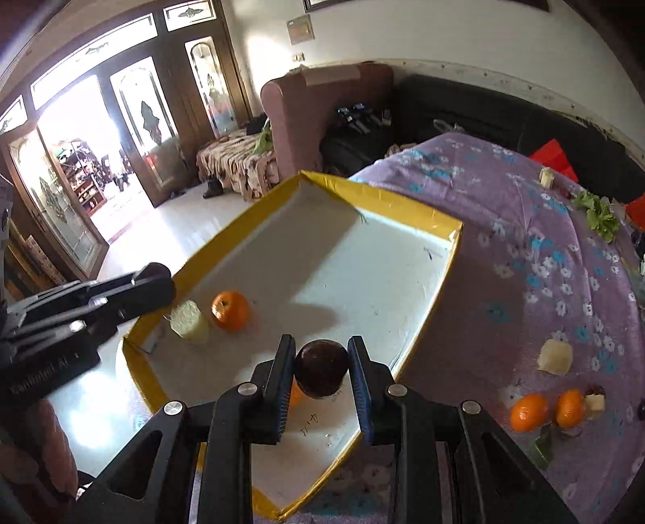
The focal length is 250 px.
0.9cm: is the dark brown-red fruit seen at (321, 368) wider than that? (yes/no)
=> Yes.
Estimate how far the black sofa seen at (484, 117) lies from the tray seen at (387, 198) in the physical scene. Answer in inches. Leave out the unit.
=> 51.5
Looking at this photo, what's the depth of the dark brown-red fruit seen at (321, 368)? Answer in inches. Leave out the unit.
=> 3.9
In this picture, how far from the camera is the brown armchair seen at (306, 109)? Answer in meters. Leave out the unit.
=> 1.057
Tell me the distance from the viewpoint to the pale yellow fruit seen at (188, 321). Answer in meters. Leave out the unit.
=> 0.198
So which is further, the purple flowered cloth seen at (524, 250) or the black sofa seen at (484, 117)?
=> black sofa
